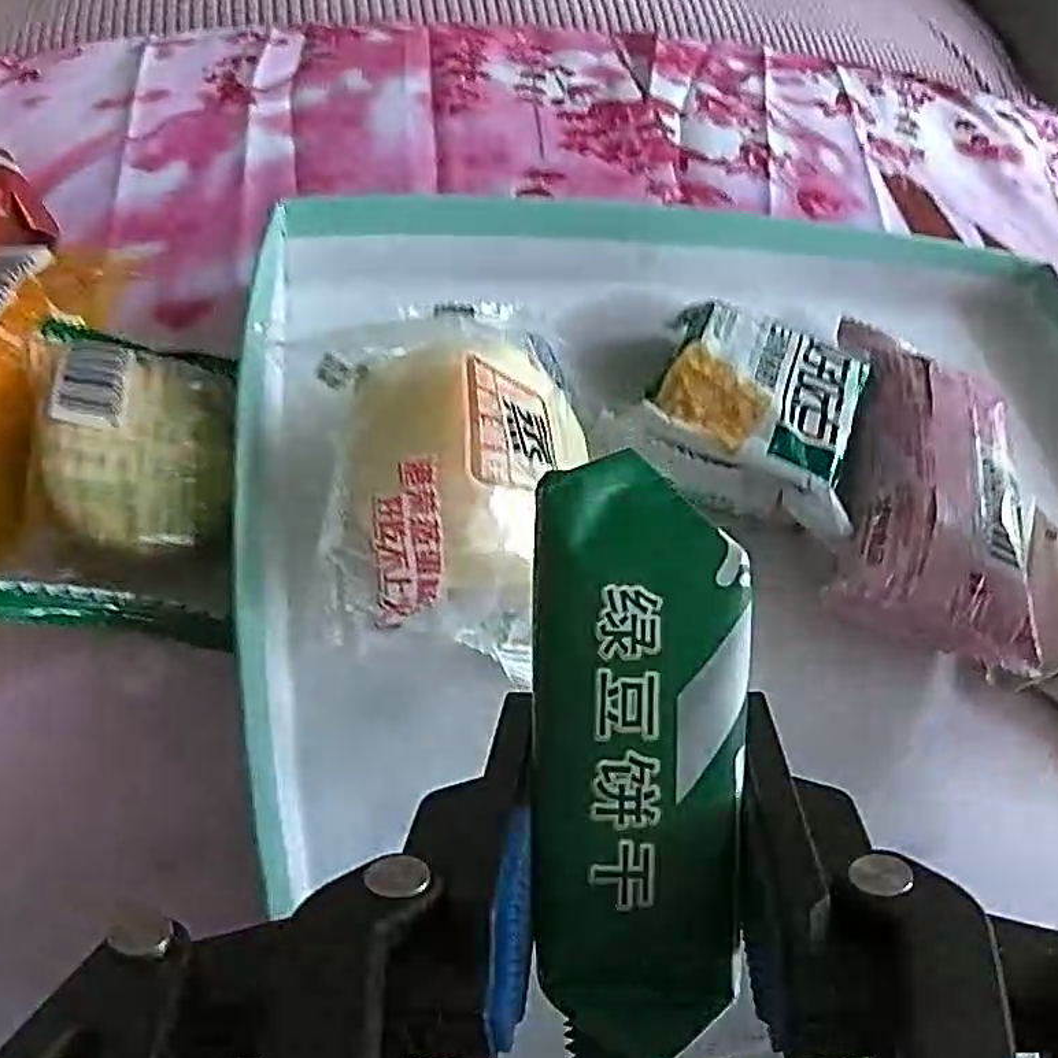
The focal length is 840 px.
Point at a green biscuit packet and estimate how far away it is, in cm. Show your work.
Location: (639, 768)
Edges: (531, 778), (739, 781)
Size in pixels = √((739 - 531)² + (781 - 778)²) = 208 px
True size ≈ 2.4 cm
Depth = focal length · true size / size in pixels = 840 · 2.4 / 208 = 9.7 cm
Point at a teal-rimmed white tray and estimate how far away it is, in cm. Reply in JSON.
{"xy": [258, 658], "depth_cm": 14.6}
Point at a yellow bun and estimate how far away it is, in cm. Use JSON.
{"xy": [443, 495], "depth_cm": 15.0}
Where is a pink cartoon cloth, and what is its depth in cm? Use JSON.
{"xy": [82, 796], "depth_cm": 14.4}
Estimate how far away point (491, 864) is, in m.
0.081
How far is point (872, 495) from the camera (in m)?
0.208
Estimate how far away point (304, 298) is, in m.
0.219
